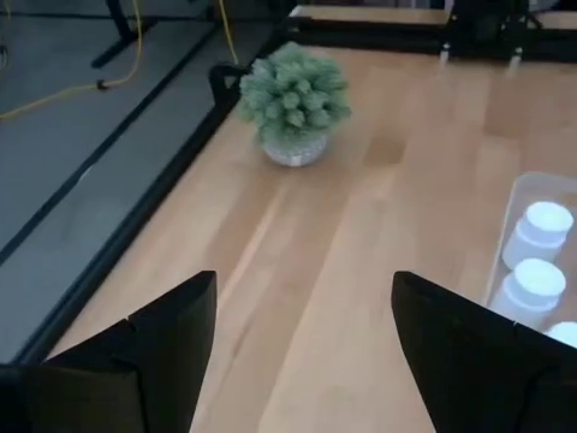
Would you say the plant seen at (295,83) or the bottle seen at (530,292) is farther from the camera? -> It's the plant.
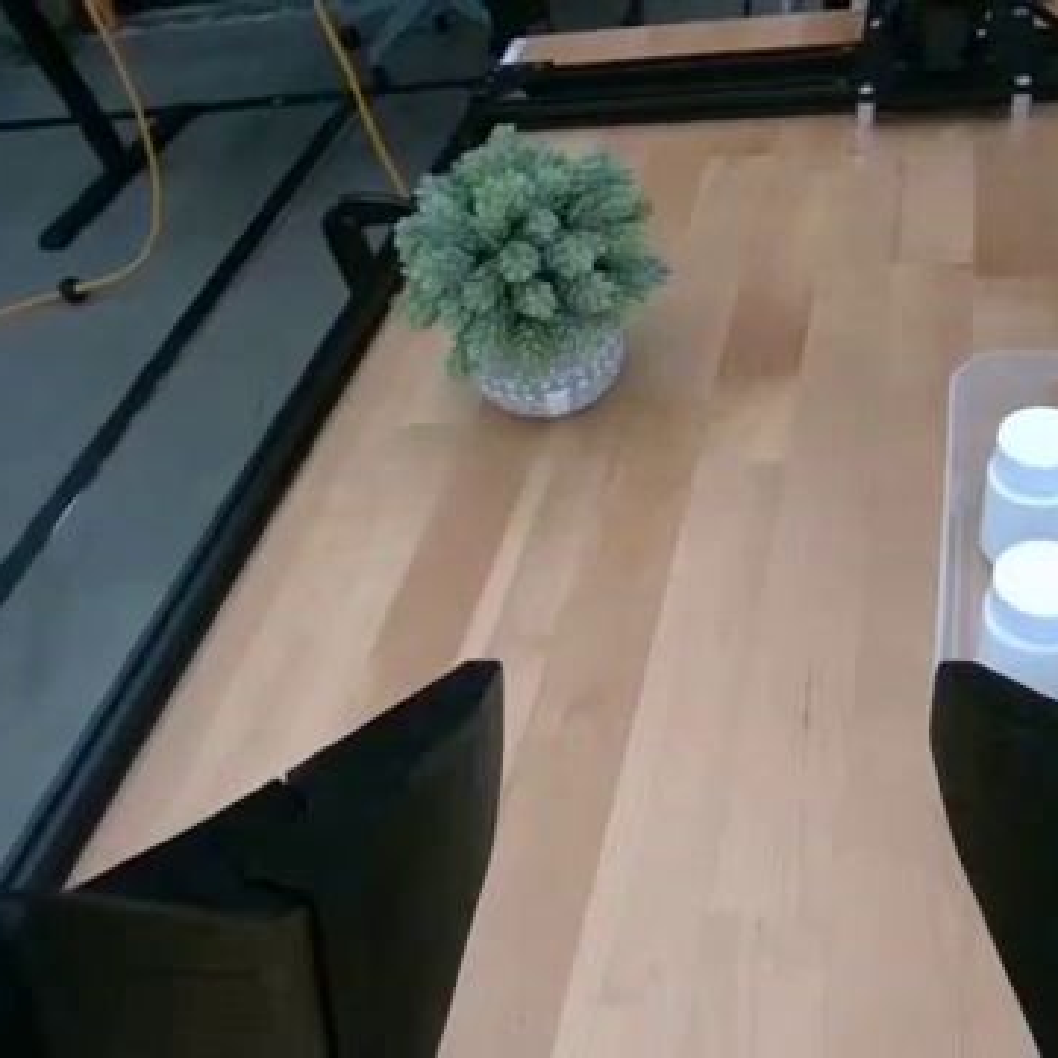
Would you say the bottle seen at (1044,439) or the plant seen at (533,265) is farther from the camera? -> It's the plant.
